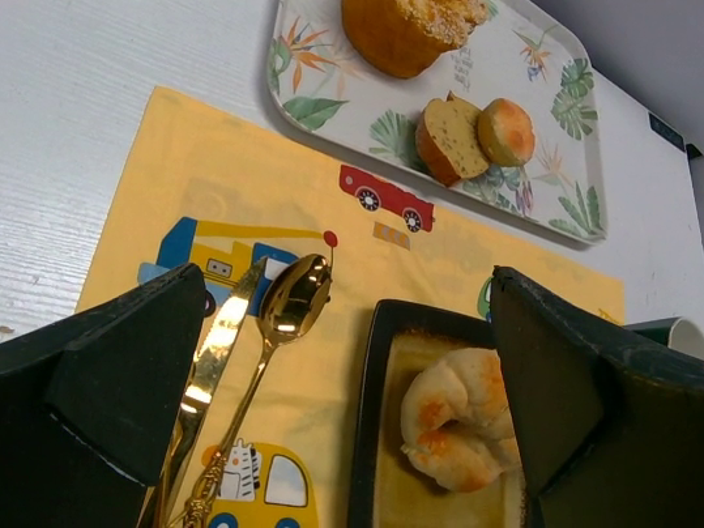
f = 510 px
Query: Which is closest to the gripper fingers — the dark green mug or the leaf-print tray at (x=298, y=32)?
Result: the leaf-print tray
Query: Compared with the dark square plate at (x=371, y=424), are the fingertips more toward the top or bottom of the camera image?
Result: top
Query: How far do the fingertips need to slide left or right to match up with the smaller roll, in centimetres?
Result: right 13.2 cm
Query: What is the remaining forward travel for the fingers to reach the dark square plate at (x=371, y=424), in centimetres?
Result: ~3.2 cm
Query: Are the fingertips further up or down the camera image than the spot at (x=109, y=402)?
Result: up
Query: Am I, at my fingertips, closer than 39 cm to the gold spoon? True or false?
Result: true
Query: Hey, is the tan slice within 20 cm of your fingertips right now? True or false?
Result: false
